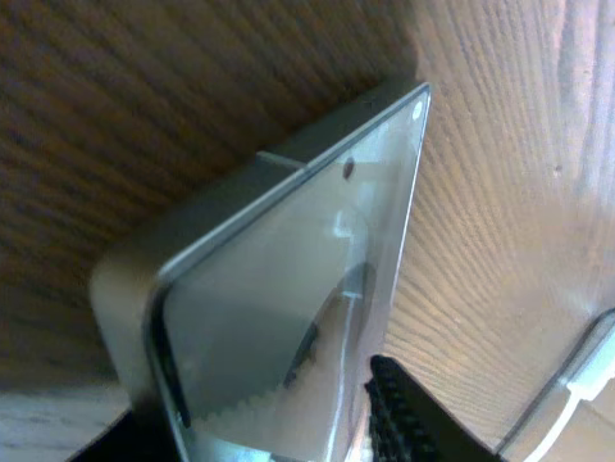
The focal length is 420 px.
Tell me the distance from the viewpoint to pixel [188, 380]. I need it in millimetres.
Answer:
Close to 67mm.
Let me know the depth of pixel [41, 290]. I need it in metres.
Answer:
0.066m, roughly.
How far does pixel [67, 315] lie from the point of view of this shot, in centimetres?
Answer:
Its depth is about 7.1cm.
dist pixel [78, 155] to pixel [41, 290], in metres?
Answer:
0.024m
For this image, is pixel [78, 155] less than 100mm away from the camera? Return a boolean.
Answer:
True
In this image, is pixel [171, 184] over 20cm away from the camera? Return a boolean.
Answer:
False
